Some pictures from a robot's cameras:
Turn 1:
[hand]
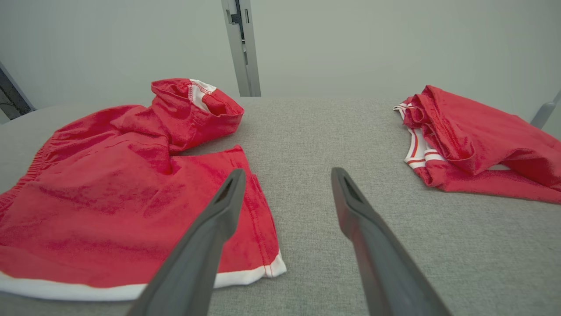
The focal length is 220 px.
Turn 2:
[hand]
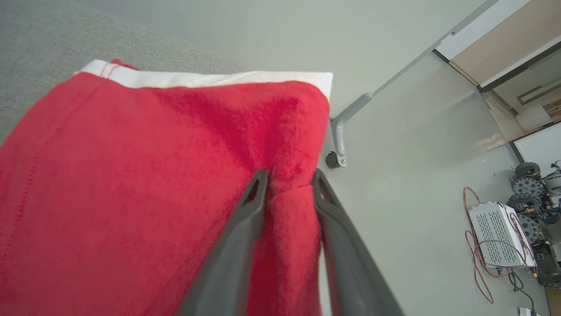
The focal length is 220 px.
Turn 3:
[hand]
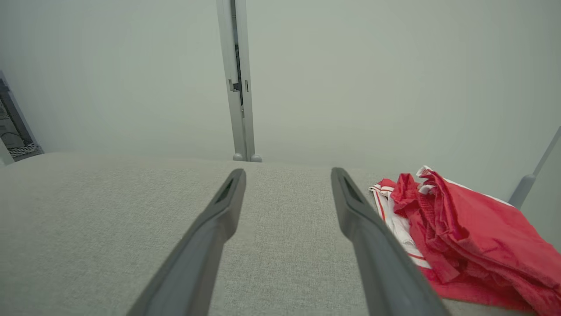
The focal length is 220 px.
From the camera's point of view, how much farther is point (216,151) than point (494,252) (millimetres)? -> 635
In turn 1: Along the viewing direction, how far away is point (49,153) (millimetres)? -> 272
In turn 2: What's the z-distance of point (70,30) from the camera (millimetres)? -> 185
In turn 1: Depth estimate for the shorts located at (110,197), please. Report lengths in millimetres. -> 206
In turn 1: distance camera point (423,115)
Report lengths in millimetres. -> 278
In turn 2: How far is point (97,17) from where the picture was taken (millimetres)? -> 195
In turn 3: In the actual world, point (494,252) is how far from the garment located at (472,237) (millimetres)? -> 23
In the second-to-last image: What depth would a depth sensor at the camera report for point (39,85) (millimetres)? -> 156
